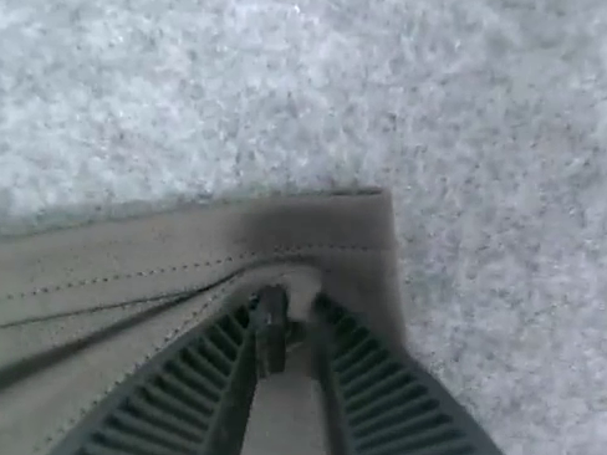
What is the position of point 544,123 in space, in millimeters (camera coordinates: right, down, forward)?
(57, -25, 134)

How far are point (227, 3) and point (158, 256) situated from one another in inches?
2.33

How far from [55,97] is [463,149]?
3.74 inches

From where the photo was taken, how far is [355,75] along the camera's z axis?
13.0cm

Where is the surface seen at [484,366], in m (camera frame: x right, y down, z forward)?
(0.045, 0.034, 0.142)

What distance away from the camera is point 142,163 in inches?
5.14

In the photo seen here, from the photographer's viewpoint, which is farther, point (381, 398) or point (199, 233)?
point (199, 233)

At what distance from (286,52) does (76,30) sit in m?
0.047

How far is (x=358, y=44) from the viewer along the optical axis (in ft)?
0.425

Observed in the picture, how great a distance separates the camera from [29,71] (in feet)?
0.414

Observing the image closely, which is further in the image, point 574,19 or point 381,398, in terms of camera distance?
point 574,19

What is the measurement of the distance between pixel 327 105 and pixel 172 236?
0.047m

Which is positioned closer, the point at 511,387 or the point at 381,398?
the point at 381,398

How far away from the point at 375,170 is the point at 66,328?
79 millimetres

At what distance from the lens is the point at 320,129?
0.432ft

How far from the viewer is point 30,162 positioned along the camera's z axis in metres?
0.129

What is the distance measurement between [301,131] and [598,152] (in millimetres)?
72

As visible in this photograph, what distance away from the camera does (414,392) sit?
0.098 m

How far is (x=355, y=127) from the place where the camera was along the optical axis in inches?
5.20

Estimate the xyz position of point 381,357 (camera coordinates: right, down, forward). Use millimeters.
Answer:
(15, 25, 109)

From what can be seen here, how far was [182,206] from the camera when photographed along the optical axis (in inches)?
5.10
